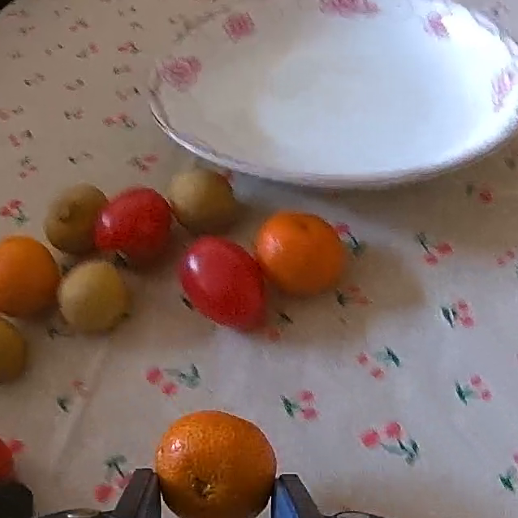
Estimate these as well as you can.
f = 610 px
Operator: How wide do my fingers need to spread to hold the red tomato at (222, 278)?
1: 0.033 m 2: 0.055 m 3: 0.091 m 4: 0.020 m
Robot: 1
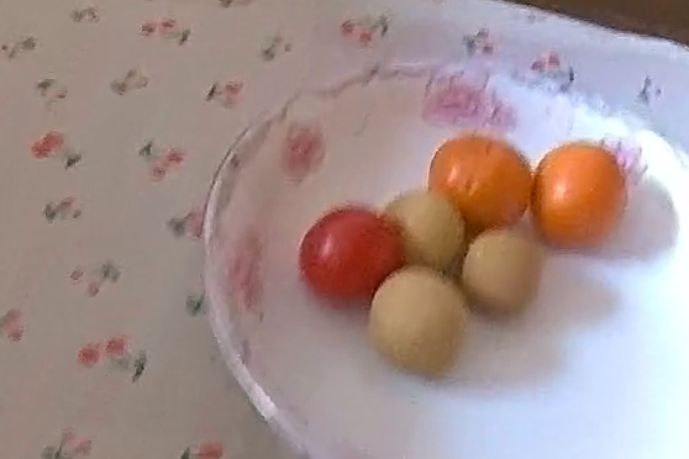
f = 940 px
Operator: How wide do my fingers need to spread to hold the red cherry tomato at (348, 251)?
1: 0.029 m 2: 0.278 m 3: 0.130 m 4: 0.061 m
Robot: 1
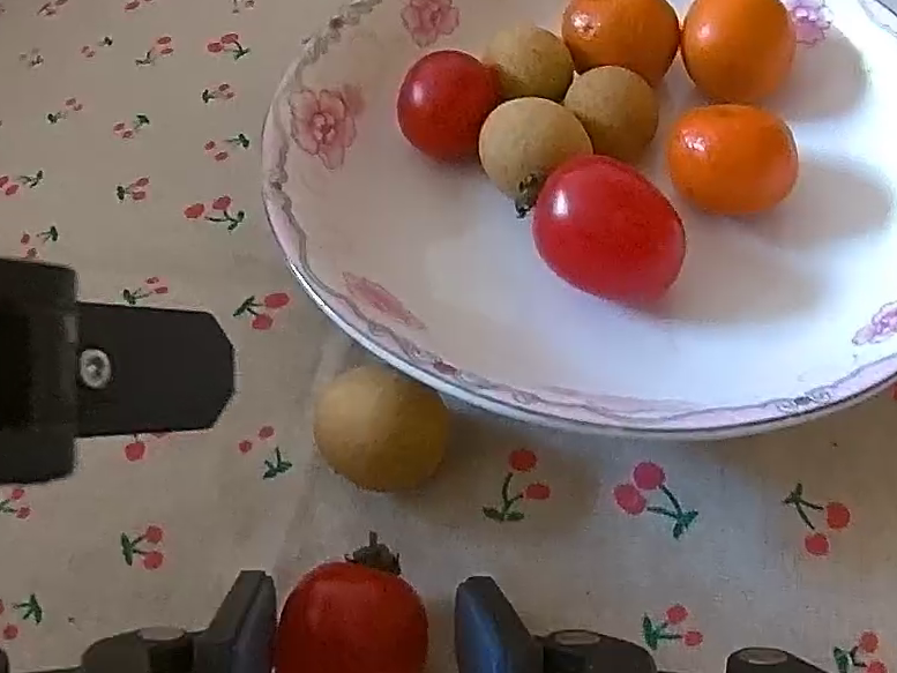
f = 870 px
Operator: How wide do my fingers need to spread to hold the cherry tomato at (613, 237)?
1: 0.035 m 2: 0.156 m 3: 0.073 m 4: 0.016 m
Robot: 1
